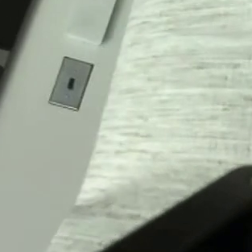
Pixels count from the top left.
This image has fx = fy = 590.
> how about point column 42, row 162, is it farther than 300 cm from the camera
No
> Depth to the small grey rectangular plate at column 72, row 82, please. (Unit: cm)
That's 139.4 cm.
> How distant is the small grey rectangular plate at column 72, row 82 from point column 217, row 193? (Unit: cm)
Roughly 128.9 cm in a straight line.
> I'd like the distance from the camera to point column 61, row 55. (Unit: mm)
1406 mm from the camera.
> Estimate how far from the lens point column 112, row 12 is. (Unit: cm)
Its depth is about 140.8 cm.
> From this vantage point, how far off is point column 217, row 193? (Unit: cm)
11.7 cm, roughly.
